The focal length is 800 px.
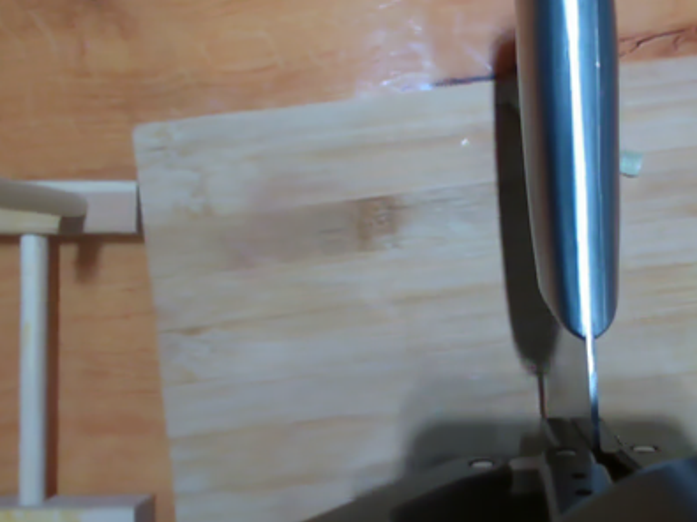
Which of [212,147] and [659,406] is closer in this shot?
[659,406]

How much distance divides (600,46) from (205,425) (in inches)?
7.48

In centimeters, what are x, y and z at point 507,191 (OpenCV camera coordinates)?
(5.7, -2.5, 28.1)

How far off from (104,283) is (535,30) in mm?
199

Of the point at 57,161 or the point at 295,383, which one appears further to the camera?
the point at 57,161

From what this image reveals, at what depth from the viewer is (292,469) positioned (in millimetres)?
287

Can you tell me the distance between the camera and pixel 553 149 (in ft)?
0.58

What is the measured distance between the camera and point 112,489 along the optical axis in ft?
1.02

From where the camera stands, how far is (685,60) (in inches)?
10.81

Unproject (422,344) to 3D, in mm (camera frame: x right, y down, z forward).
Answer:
(26, 30, 283)

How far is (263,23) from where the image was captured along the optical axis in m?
0.31

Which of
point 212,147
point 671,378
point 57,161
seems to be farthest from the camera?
point 57,161

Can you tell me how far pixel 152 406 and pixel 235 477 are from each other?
0.04m

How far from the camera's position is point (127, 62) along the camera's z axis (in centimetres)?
31.5

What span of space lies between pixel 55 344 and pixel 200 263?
0.07 m

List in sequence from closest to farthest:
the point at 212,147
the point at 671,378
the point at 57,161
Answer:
1. the point at 671,378
2. the point at 212,147
3. the point at 57,161

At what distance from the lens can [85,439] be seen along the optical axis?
313 mm

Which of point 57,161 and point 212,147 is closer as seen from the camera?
point 212,147

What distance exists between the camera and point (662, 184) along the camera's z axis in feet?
0.90

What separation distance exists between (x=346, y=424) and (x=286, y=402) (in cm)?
2.3

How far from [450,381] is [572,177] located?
12.3cm

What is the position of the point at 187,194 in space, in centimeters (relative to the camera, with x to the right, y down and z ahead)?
(-5.7, -2.4, 29.3)

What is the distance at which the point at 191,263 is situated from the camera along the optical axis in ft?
0.96
